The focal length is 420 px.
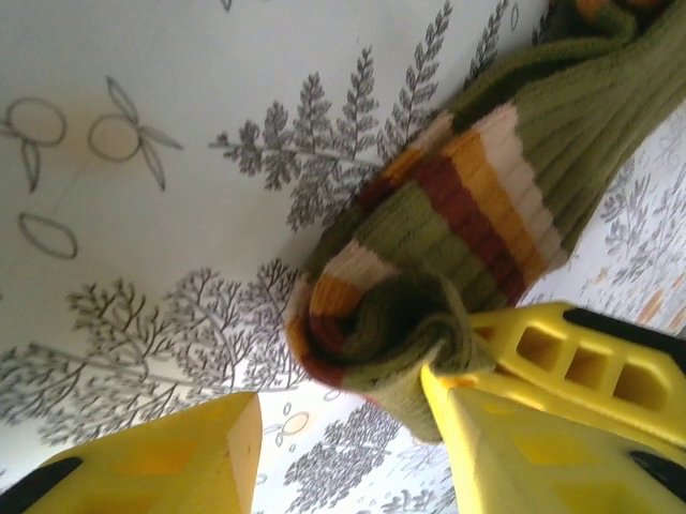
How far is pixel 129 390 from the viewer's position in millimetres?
83

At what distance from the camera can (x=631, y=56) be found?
106 mm

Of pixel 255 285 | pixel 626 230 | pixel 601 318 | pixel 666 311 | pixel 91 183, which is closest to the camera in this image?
pixel 91 183

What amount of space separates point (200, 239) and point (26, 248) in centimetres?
2.6

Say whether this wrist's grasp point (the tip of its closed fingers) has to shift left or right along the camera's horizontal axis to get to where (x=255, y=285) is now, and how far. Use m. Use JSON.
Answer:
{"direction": "left", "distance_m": 0.021}

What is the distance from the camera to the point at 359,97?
81 mm

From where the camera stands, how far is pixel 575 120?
0.373 ft

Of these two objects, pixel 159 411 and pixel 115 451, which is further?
pixel 159 411

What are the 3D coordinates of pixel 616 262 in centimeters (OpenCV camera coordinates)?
(16.0, 0.3, 24.6)

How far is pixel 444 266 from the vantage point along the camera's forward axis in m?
0.11

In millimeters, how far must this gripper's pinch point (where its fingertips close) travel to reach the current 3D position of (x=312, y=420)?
42

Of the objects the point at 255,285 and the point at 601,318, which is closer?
the point at 255,285

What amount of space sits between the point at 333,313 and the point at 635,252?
0.24 meters

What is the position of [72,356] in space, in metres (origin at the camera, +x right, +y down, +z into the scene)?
(-0.048, 0.017, 0.073)

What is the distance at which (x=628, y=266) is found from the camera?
263 mm

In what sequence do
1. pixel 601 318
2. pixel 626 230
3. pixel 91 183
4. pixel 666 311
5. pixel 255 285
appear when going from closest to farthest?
pixel 91 183 < pixel 255 285 < pixel 601 318 < pixel 626 230 < pixel 666 311

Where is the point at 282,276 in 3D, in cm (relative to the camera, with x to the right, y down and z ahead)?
(-1.4, 0.4, 9.3)

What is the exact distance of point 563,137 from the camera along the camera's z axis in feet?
0.38

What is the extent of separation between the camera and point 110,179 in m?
0.06

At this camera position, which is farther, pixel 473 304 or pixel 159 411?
pixel 473 304

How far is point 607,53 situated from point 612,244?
0.15 metres

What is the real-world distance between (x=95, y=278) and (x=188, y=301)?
17mm

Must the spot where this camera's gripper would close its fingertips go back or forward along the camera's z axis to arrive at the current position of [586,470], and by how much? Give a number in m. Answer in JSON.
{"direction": "back", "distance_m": 0.035}

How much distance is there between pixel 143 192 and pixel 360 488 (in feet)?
0.55

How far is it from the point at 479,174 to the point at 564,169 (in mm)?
39

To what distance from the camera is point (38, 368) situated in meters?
0.07

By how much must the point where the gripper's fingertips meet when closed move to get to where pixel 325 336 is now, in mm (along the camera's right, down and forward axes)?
(-6, -17, -2)
